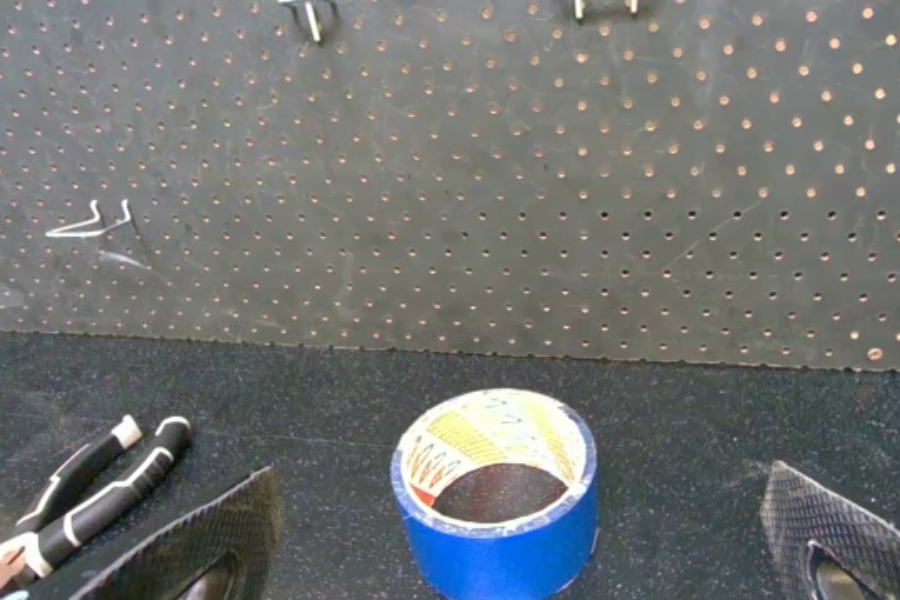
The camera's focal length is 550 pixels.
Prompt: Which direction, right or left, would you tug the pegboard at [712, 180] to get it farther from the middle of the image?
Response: Right.

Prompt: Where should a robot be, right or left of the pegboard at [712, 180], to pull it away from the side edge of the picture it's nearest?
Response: Left.

